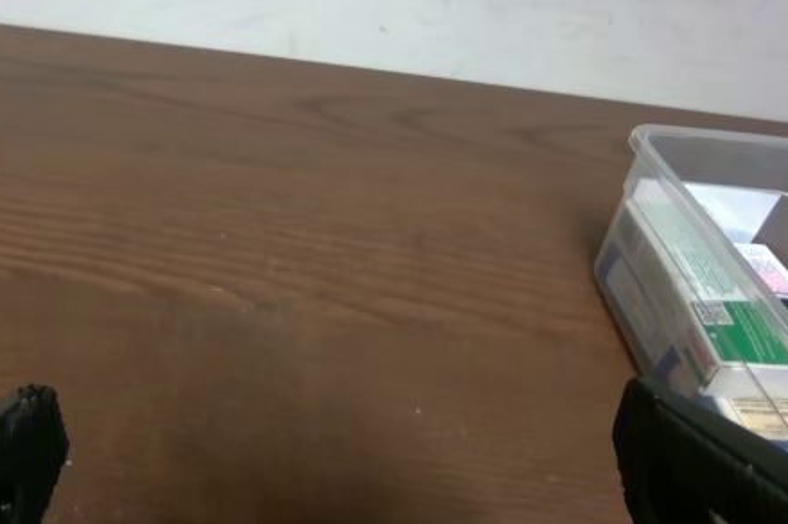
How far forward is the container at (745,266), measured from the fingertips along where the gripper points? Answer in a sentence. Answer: The fingertips would come level with the container at (745,266) after a forward move of 16.8cm.
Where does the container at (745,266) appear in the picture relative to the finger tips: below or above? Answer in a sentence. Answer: The container at (745,266) appears above the finger tips in the picture.
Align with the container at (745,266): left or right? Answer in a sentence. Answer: With respect to the fingers, the container at (745,266) is located on the right.
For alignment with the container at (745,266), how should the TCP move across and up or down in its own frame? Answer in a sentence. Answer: Aligning the claw with the container at (745,266) in the gripper's frame takes 20.4cm to the right and 7.7cm down.
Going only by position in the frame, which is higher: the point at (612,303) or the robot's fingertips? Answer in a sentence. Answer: In the frame, the point at (612,303) appears higher than the robot's fingertips.
